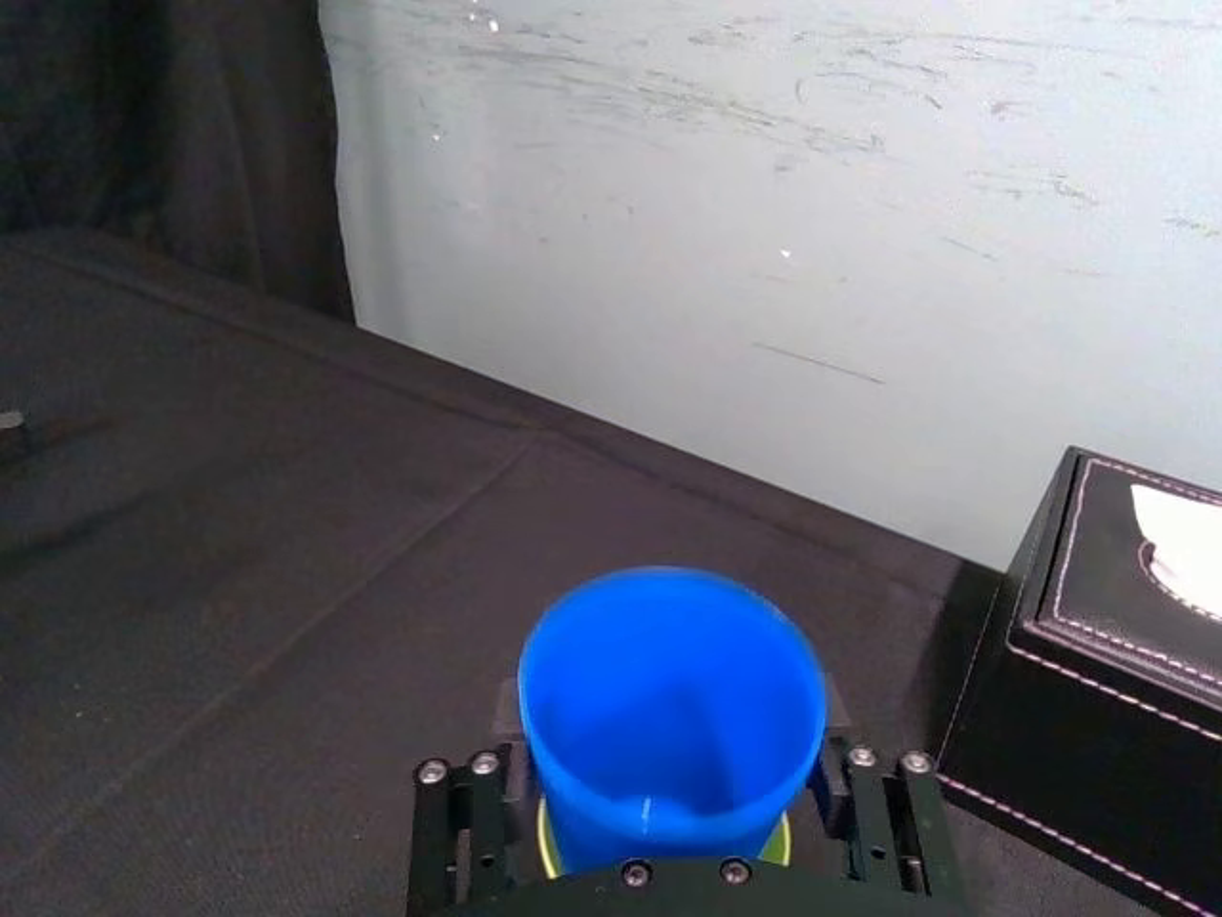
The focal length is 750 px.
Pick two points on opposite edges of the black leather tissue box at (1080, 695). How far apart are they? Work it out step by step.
Physical size ≈ 16.1 cm
Endpoints: (1080, 449), (1080, 868)
Size in the image = 868 - 449 = 419 px
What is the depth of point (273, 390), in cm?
49.8
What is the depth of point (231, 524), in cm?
38.9
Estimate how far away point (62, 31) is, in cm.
63.9
